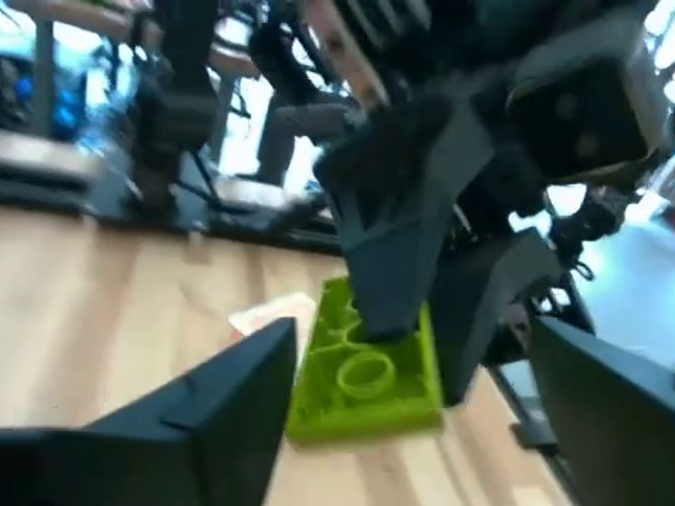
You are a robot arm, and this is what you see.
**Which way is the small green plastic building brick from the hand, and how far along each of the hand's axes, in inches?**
0.5 in to the left, 0.2 in down and 0.6 in back.

